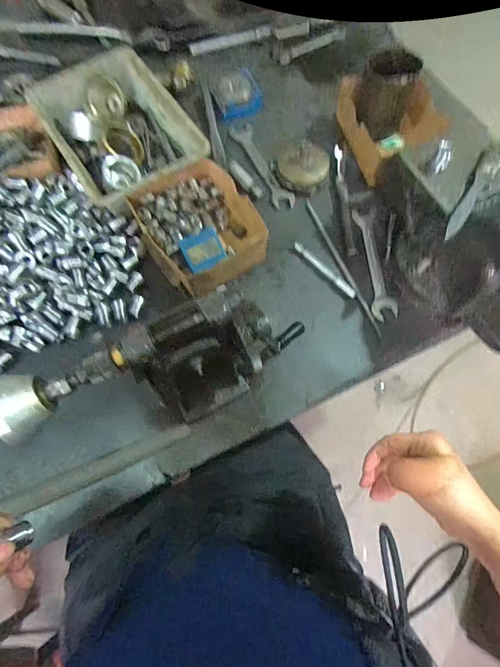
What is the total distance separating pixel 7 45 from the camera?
0.641 metres

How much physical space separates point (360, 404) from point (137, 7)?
1034 mm

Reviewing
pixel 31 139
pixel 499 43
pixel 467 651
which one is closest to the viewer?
pixel 31 139

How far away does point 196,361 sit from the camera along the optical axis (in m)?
0.308

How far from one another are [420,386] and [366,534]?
432 mm

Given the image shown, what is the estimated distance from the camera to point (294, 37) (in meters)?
0.655

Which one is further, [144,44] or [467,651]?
[467,651]

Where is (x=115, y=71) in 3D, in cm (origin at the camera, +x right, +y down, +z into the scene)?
(-20.7, -40.4, 55.4)

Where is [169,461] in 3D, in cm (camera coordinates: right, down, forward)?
(-9.1, 14.5, 40.7)

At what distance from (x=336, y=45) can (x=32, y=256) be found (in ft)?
2.072

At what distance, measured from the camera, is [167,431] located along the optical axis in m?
0.414

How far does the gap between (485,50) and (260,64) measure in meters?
1.439

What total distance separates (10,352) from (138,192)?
0.853 feet

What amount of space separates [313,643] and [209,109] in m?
0.711

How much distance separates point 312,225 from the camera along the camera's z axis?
1.706 ft

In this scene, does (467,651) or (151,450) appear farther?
(467,651)

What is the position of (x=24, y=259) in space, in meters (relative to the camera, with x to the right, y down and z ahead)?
(-0.279, -0.091, 0.445)

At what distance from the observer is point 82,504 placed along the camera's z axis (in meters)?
0.396

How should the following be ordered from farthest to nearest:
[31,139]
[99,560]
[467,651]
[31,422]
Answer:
[467,651], [31,139], [99,560], [31,422]

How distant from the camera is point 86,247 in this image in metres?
0.478

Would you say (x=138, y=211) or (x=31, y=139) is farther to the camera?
(x=31, y=139)

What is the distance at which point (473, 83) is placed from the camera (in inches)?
60.52

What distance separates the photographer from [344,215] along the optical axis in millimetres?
517
